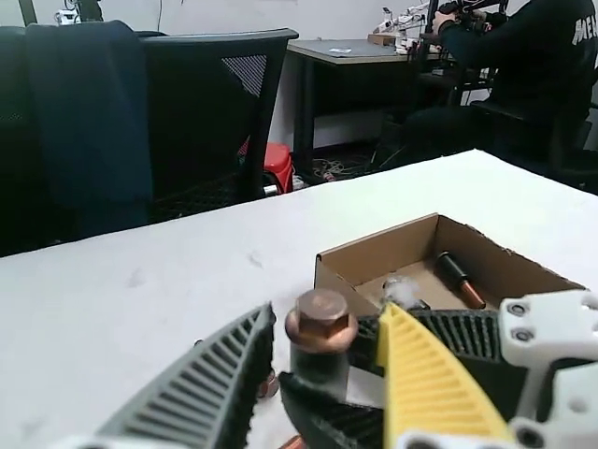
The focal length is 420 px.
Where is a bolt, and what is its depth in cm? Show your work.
Location: (322, 309)
Opposite edges: (298, 316), (347, 310)
Span in pixels = √((347 - 298)² + (316 - 310)²) = 49 px
True span ≈ 1.5 cm
Distance from the camera = focal length × true span / span in pixels = 420 × 1.5 / 49 = 12.9 cm
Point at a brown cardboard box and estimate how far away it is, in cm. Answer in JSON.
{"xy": [353, 268], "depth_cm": 38.7}
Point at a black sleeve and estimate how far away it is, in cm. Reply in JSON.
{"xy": [474, 50], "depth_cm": 184.5}
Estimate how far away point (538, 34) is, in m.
1.597
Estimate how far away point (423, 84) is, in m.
2.383
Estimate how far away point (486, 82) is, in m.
2.122
